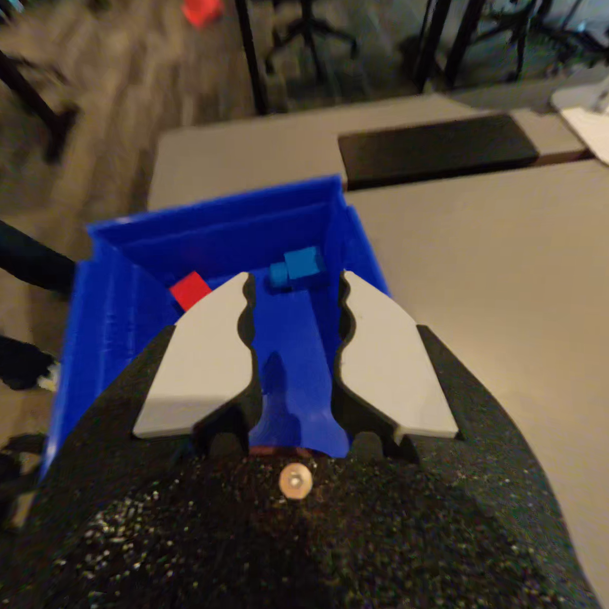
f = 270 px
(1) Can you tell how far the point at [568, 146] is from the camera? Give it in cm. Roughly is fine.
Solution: roughly 36 centimeters
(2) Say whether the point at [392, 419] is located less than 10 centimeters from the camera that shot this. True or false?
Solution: true
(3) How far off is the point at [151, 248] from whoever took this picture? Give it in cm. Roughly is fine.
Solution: roughly 24 centimeters
